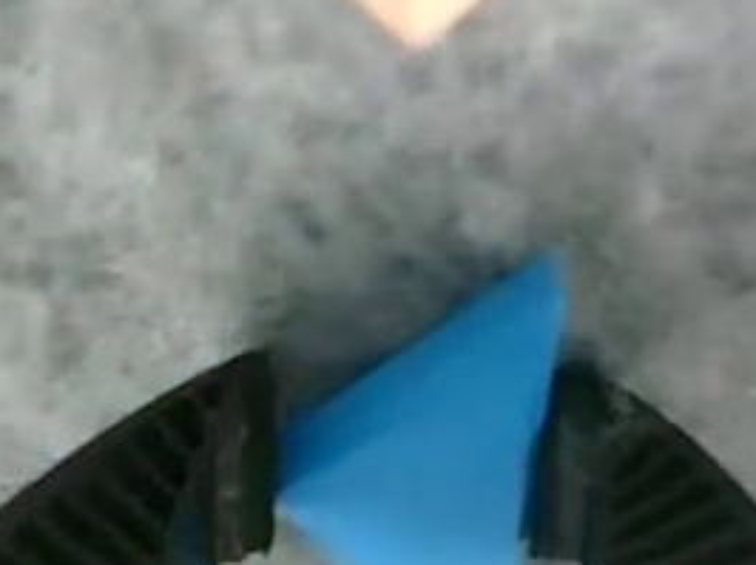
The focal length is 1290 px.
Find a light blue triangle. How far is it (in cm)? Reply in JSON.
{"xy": [433, 461], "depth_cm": 11.3}
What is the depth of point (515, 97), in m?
0.11
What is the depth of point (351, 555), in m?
0.12
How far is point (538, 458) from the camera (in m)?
0.12
